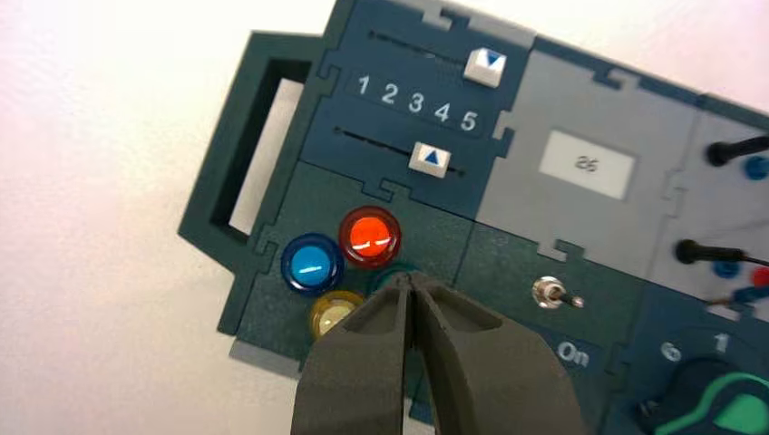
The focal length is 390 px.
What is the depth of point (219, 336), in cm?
28.8
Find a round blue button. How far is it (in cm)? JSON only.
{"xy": [311, 262], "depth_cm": 19.7}
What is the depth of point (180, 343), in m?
0.287
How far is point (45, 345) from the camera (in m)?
0.284
